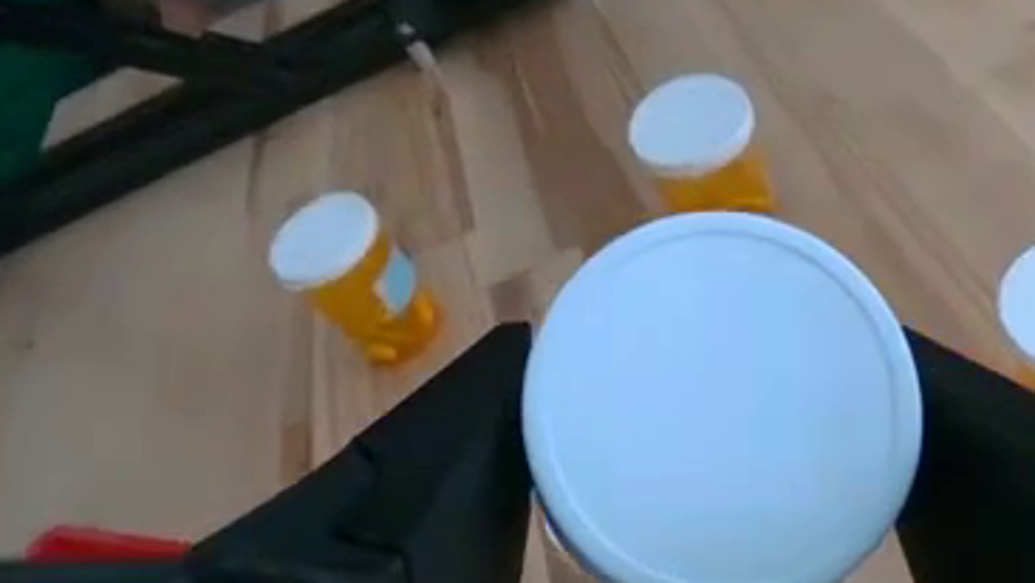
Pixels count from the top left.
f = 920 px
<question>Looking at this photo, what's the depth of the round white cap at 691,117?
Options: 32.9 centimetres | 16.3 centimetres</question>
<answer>32.9 centimetres</answer>
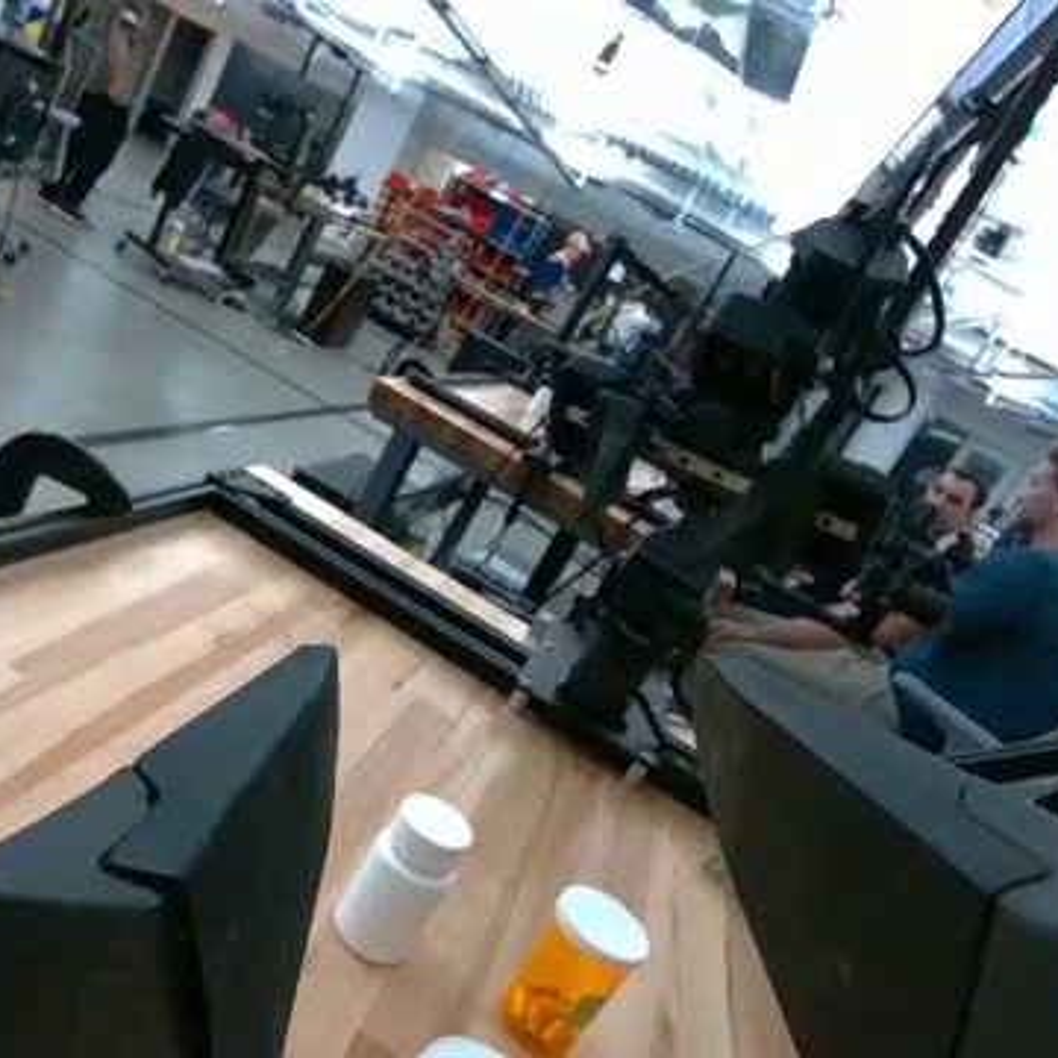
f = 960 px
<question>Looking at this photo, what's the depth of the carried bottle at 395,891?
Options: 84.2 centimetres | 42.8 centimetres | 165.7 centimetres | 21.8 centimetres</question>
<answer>42.8 centimetres</answer>
